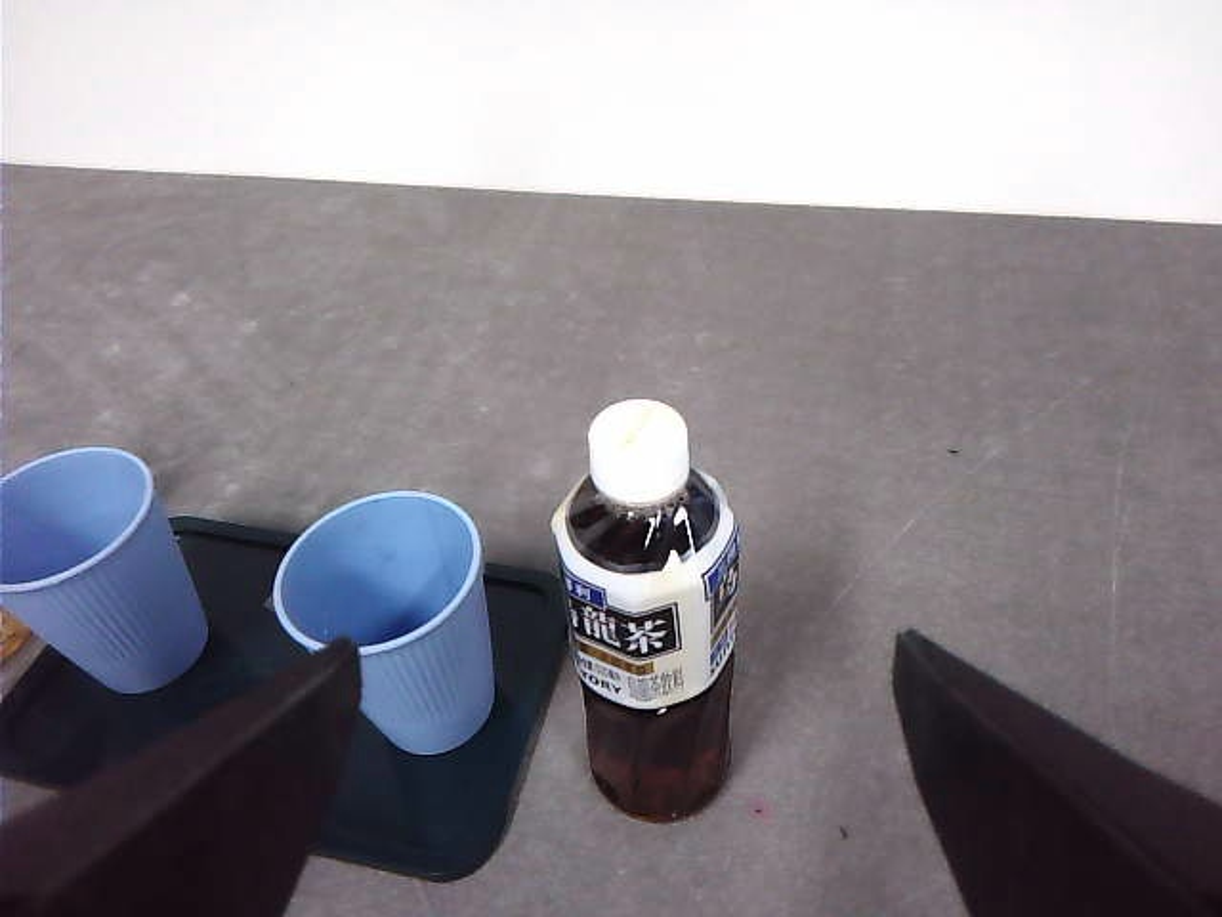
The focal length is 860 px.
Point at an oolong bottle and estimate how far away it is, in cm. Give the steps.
Pixel: (648, 612)
Endpoints: (570, 623), (738, 596)
Span in the image = sqrt((738 - 570)^2 + (623 - 596)^2) = 170 px
Physical span ≈ 5.8 cm
Depth = focal length * physical span / span in the image = 860 * 5.8 / 170 = 29.3 cm
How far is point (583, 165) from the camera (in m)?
0.744
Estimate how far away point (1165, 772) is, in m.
0.382
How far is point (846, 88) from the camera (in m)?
0.660
